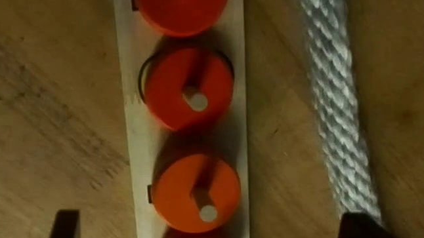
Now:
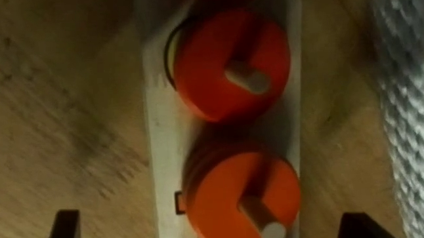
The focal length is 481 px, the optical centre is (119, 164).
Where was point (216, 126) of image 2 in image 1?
[176, 134]
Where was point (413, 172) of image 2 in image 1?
[342, 176]
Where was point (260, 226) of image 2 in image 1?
[199, 209]
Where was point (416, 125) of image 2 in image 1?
[341, 138]
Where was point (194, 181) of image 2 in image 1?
[158, 176]
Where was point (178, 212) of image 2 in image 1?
[150, 201]
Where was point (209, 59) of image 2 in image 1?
[169, 85]
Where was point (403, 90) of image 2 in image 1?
[329, 110]
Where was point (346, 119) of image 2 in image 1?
[289, 132]
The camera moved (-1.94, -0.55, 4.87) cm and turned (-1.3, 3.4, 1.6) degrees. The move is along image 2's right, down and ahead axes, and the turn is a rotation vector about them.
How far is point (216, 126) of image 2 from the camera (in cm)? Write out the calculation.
Same point in image 1: (176, 134)
Lens distortion: small
With the camera's turn undone = (176, 134) rotated by (1.3, -3.4, -1.6) degrees = (146, 122)
Parallax in x = 146 − 216 = -70 px
Pixels from centre = 146 − 119 = 27 px
Depth = (focal length × move right − pixels from centre × move ahead) / parallax = (481 × (-1.94) − 27 × 4.87) / (-70) = (-933.14 − 131.49) / (-70) = -1064.63 / (-70) = 15.2 cm
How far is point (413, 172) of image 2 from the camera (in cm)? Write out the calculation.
Same point in image 1: (342, 176)
Lens distortion: small
With the camera's turn undone = (342, 176) rotated by (1.3, -3.4, -1.6) degrees = (308, 159)
Parallax in x = 308 − 413 = -105 px
Pixels from centre = 308 − 119 = 189 px
Depth = (focal length × move right − pixels from centre × move ahead) / parallax = (481 × (-1.94) − 189 × 4.87) / (-105) = (-933.14 − 920.43) / (-105) = -1853.57 / (-105) = 17.7 cm
